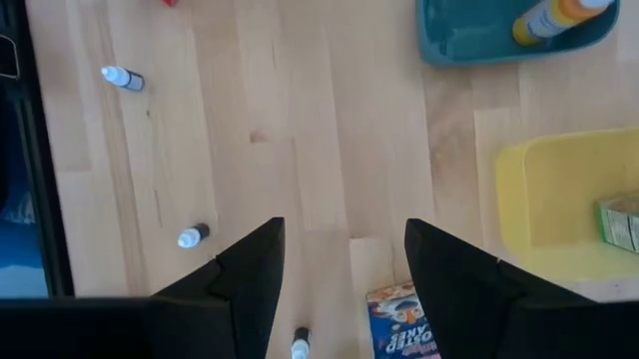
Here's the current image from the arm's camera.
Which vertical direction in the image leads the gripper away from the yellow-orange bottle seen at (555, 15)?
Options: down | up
down
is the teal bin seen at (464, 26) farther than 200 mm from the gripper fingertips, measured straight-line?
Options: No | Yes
Yes
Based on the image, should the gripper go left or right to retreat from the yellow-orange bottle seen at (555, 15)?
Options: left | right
left
